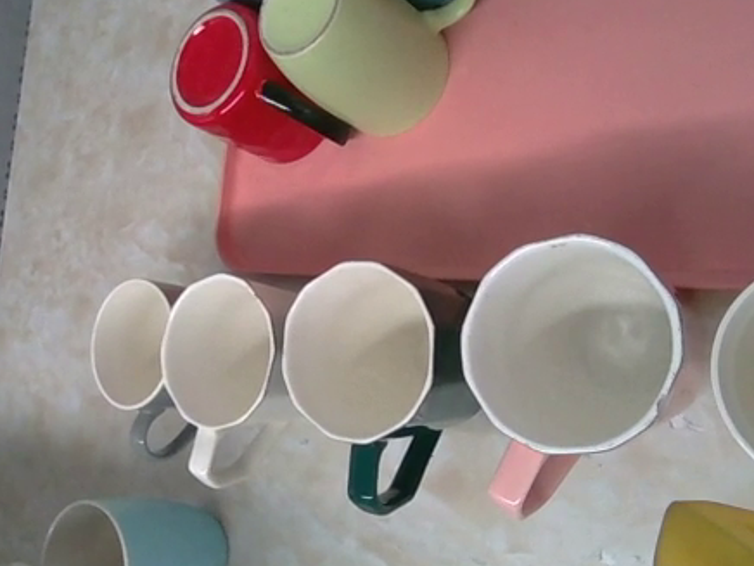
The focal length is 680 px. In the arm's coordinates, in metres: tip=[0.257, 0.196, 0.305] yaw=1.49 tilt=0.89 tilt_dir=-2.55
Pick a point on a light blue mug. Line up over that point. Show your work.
Light blue mug: at (149, 558)
Going straight down, the gripper lands at: (693, 449)
Gap right in the picture ≈ -0.287 m
Gap up in the picture ≈ -0.066 m
Picture right, in the arm's axes = (cos(yaw), sin(yaw)) = (cos(1.49), sin(1.49)) = (0.081, 0.997)
Picture up, in the arm's axes = (-sin(yaw), cos(yaw)) = (-0.997, 0.081)
Move = gap right * picture right + gap up * picture up = -0.287 * (0.081, 0.997) + (-0.066) * (-0.997, 0.081) = (0.043, -0.291) m
New position = tip + move = (0.257, 0.196) + (0.043, -0.291) = (0.300, -0.095) m
Distance to move = sqrt(0.043^2 + (-0.291)^2) = 0.294 m
Lined up before the move (within 0.02 m)? 0.294 >= 0.02, so no
